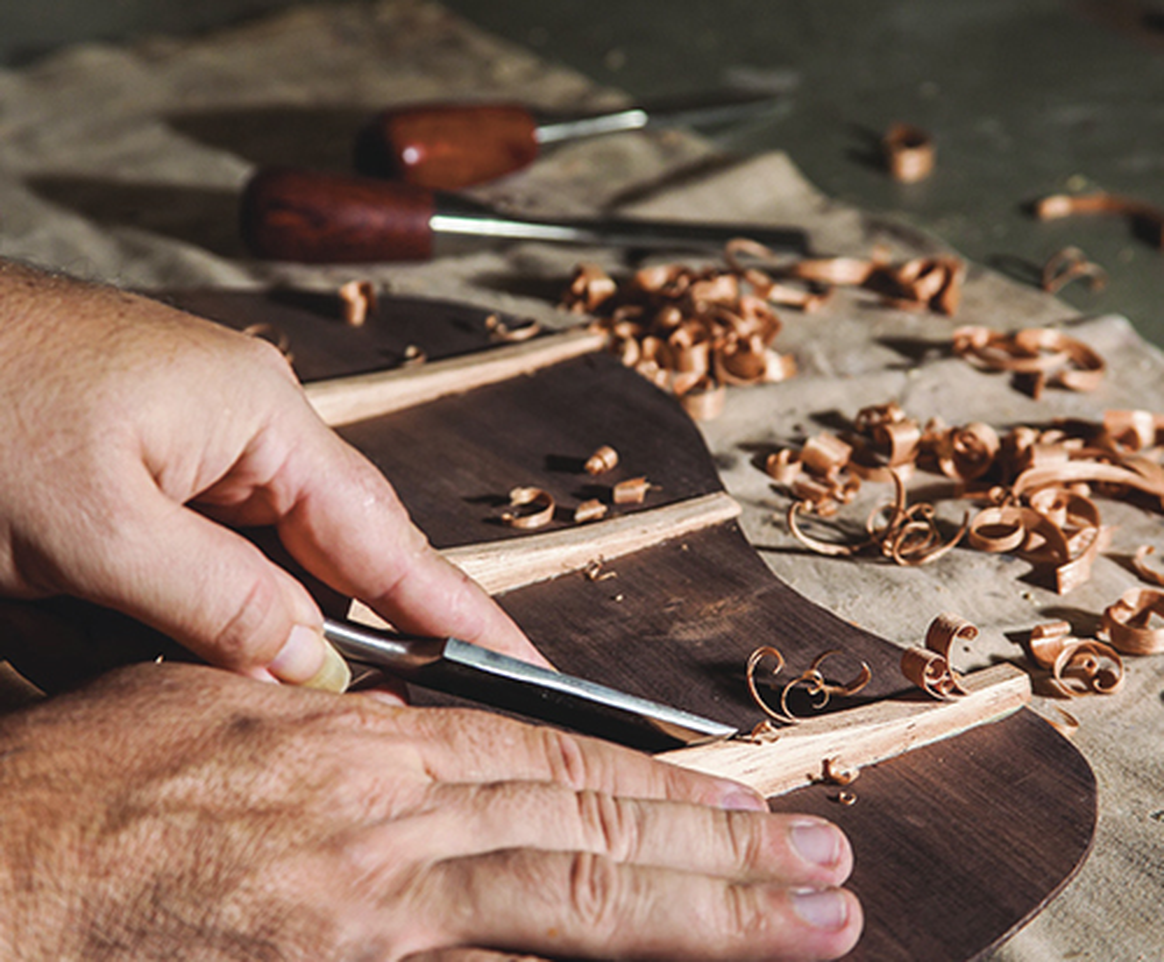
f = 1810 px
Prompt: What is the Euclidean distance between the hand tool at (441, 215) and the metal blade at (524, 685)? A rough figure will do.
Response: 285 millimeters

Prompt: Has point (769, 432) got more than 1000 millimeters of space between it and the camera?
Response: no

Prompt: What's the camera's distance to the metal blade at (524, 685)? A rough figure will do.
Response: 397 millimeters

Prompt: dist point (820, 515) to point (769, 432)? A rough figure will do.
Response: 52 millimeters

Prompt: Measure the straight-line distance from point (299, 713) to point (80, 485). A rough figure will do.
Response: 64 millimeters

